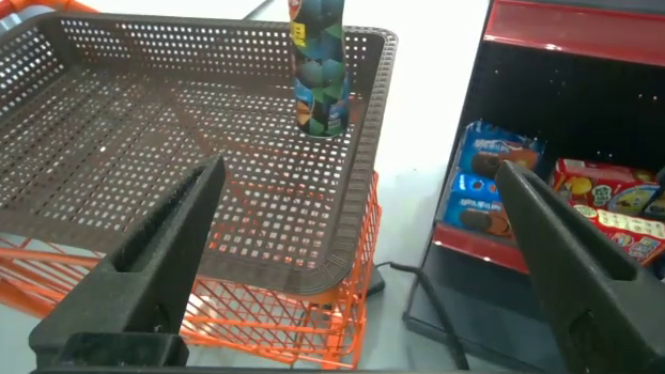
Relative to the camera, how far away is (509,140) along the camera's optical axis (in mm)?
676

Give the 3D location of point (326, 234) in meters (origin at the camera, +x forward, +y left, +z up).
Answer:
(0.330, 0.006, -0.045)

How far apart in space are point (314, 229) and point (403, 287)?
2.879ft

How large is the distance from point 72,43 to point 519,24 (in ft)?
2.037

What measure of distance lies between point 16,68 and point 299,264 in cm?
51.1

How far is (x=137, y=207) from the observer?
1.202 ft

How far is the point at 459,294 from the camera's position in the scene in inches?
40.56

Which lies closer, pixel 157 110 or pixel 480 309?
pixel 157 110

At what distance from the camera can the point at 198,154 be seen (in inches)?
16.32

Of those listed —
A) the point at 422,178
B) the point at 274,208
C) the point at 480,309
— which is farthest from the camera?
the point at 422,178

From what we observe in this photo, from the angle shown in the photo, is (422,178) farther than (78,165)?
Yes

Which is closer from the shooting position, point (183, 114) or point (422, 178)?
point (183, 114)

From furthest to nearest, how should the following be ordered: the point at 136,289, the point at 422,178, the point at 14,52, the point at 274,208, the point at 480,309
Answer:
1. the point at 422,178
2. the point at 480,309
3. the point at 14,52
4. the point at 274,208
5. the point at 136,289

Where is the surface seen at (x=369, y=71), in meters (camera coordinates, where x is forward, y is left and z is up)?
(0.457, -0.048, 0.151)

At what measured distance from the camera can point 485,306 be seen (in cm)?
100.3

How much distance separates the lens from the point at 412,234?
1276 millimetres

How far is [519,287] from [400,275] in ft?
1.154

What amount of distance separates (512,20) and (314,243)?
0.979 ft

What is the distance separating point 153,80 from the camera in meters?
0.522

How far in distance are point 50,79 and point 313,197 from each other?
475 millimetres

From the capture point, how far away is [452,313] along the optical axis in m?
1.001

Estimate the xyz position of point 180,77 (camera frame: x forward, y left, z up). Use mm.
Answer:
(528, 231, 166)

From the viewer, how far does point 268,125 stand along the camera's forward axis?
0.440 meters
